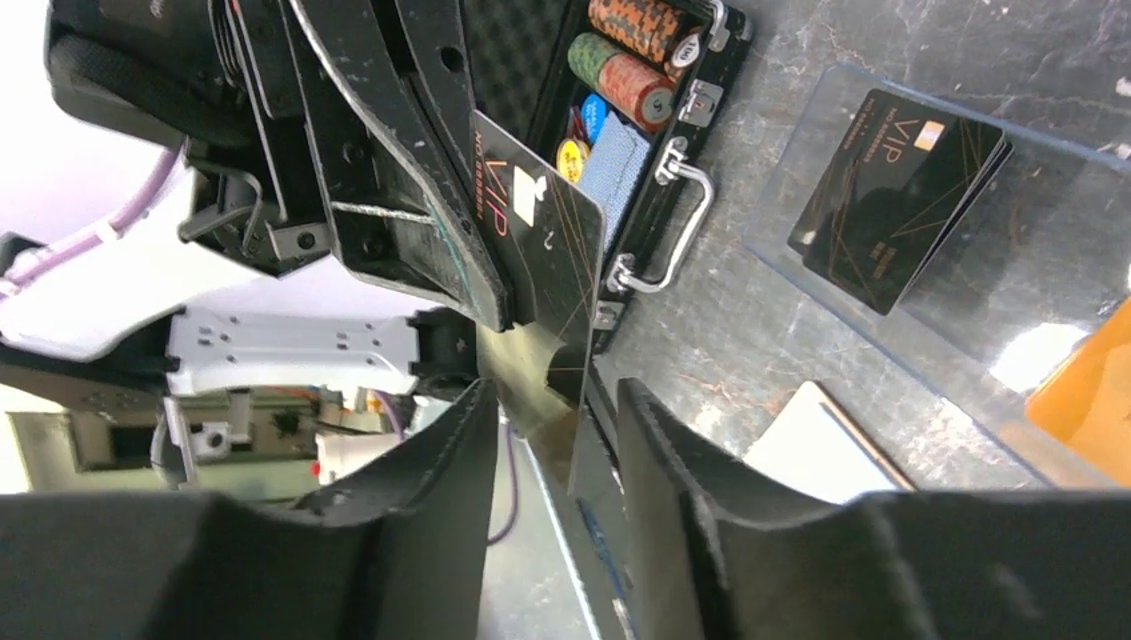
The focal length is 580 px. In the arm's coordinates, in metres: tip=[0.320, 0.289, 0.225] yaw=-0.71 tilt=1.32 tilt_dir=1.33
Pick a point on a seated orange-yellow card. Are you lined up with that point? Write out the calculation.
Seated orange-yellow card: pixel (1078, 407)
Going straight down, the gripper lands at: (558, 388)
Offset right in the picture ≈ 0.044 m
Offset up in the picture ≈ -0.005 m
Picture right, in the arm's axes = (cos(yaw), sin(yaw)) = (cos(-0.71), sin(-0.71)) = (0.758, -0.652)
Picture up, in the arm's axes = (-sin(yaw), cos(yaw)) = (0.652, 0.758)
Move = offset right * picture right + offset up * picture up = 0.044 * (0.758, -0.652) + (-0.005) * (0.652, 0.758) = (0.030, -0.032) m
New position = tip + move = (0.320, 0.289) + (0.030, -0.032) = (0.350, 0.257) m
Length of the move = sqrt(0.030^2 + (-0.032)^2) = 0.044 m
Lined up (within 0.02 m)? 0.044 >= 0.02, so no
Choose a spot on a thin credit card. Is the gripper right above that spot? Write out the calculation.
Thin credit card: pixel (912, 156)
Going straight down, the gripper lands at: (558, 388)
Offset right in the picture ≈ 0.003 m
Offset up in the picture ≈ 0.104 m
Picture right, in the arm's axes = (cos(yaw), sin(yaw)) = (cos(-0.71), sin(-0.71)) = (0.758, -0.652)
Picture up, in the arm's axes = (-sin(yaw), cos(yaw)) = (0.652, 0.758)
Move = offset right * picture right + offset up * picture up = 0.003 * (0.758, -0.652) + 0.104 * (0.652, 0.758) = (0.070, 0.077) m
New position = tip + move = (0.320, 0.289) + (0.070, 0.077) = (0.390, 0.366) m
Length of the move = sqrt(0.070^2 + 0.077^2) = 0.104 m
Lined up (within 0.02 m)? 0.104 >= 0.02, so no
